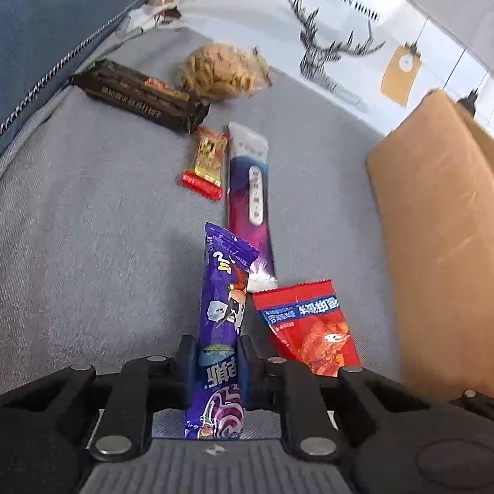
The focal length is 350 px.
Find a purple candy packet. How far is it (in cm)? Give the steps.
Location: (249, 149)
Edges: (228, 208), (267, 205)
Span in the image = √((267 − 228)² + (208 − 205)²) = 39 px
Physical span ≈ 2.9 cm
Distance = focal length × physical span ÷ span in the image = 350 × 2.9 ÷ 39 = 26.0 cm
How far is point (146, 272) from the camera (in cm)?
19.1
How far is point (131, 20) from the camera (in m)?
0.320
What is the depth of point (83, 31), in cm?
21.7
